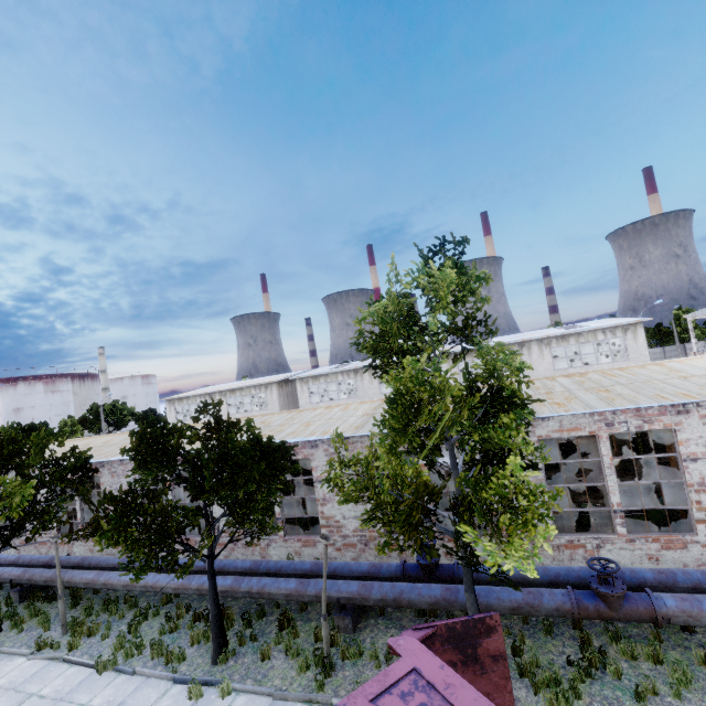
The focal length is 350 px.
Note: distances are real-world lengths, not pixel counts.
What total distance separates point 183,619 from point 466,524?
36.6 feet

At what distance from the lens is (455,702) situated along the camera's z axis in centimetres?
430

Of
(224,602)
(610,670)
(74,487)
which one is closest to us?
(610,670)

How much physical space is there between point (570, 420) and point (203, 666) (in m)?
12.9

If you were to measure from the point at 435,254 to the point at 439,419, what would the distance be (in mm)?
3748

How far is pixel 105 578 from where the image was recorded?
523 inches

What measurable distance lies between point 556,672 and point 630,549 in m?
5.21

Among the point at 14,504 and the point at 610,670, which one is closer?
the point at 610,670

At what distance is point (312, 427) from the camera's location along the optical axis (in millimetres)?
15930

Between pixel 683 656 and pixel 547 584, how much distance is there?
8.90 ft

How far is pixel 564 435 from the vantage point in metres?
11.3

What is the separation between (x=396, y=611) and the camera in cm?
1072

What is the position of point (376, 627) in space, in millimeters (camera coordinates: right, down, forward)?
(686, 7923, 10203)

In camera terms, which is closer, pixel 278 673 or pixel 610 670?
pixel 610 670

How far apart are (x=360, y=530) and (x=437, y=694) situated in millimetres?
9382

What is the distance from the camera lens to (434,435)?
7.23m

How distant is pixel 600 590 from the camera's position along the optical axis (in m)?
8.10

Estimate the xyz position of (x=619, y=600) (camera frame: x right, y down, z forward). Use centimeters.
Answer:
(605, 562, 802)

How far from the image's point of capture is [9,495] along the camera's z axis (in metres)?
11.3

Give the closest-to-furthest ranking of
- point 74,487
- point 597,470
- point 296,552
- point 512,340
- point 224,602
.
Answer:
1. point 224,602
2. point 296,552
3. point 74,487
4. point 597,470
5. point 512,340

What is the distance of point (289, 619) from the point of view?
1041 centimetres

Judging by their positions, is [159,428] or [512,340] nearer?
[159,428]

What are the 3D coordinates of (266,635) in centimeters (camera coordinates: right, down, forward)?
(-259, 846, 1055)
